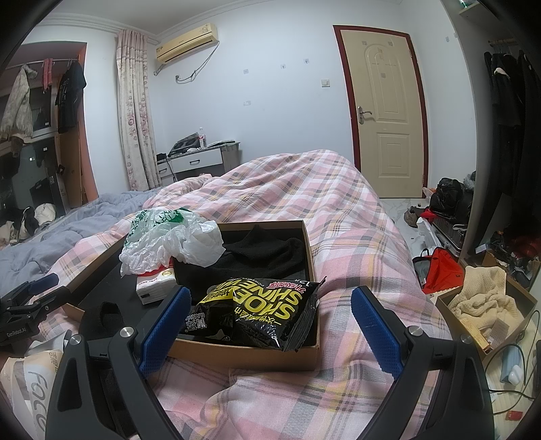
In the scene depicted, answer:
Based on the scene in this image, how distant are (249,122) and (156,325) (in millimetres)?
2247

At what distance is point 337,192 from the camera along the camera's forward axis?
1.659ft

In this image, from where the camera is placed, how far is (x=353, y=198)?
49.2 centimetres

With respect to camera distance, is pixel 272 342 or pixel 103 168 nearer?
pixel 272 342

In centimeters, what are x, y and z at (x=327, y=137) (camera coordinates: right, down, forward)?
(59.2, -96.2, 190.8)

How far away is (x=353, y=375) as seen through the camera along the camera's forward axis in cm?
10.3

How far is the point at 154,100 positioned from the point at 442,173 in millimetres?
3291

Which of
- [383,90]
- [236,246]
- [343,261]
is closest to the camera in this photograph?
[343,261]

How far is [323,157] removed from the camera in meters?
0.678

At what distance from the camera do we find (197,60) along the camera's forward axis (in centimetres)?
167.9

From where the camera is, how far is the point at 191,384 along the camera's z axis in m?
0.126

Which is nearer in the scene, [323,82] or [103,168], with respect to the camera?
[103,168]

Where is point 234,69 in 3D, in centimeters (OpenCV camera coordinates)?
(-36.4, -173.8, 170.8)

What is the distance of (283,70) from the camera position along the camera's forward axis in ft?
5.418

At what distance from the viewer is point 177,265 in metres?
0.229

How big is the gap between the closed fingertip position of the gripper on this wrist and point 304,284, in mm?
35

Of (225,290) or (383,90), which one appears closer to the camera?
(225,290)

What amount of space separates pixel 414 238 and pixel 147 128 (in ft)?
8.522

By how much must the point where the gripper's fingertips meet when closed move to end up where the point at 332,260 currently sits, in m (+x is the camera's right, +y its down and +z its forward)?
(0.066, -0.006, 0.083)

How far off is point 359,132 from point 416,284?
2.097 metres

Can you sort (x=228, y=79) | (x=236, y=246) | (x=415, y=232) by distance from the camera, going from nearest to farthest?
1. (x=236, y=246)
2. (x=415, y=232)
3. (x=228, y=79)

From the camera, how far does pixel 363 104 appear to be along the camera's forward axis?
1647 millimetres

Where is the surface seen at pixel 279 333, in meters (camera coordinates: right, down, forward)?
(0.006, 0.057, 0.109)

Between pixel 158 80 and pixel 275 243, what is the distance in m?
2.828

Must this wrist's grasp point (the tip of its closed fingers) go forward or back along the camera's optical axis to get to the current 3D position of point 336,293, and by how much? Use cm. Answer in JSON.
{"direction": "forward", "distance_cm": 4.9}

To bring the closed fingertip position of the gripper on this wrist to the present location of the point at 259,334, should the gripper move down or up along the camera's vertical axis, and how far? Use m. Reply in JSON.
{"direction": "down", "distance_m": 0.023}

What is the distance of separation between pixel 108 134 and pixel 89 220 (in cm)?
148.9
